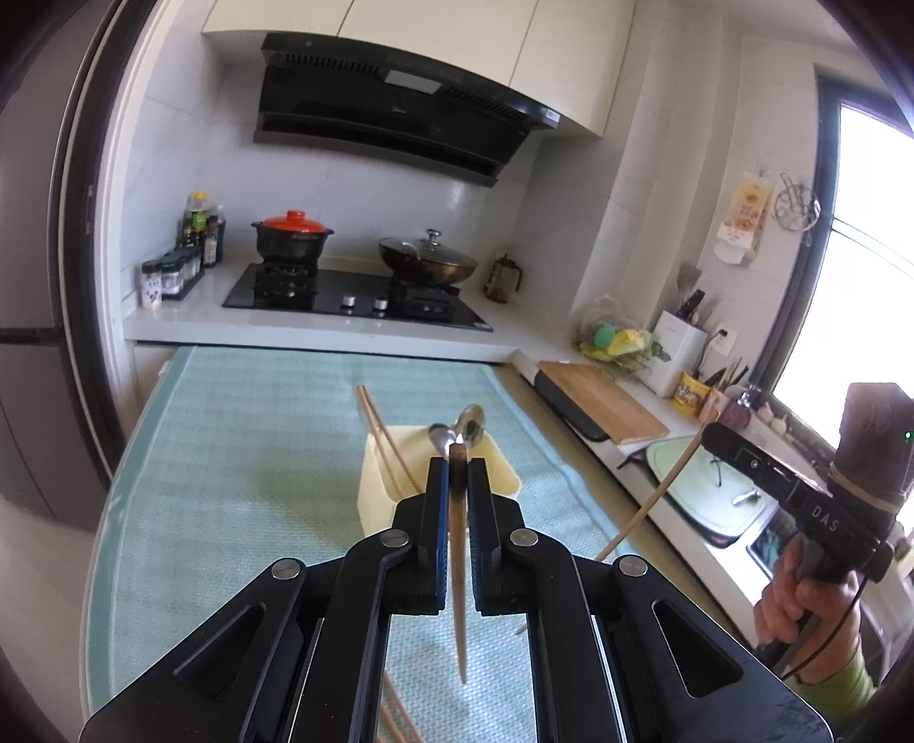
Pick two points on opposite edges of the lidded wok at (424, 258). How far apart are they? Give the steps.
Physical size ≈ 27.6 cm
Endpoints: (381, 258), (472, 258)
Size in pixels = 472 - 381 = 91 px
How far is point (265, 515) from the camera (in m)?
0.375
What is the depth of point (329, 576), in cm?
6.7
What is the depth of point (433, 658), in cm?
28.1
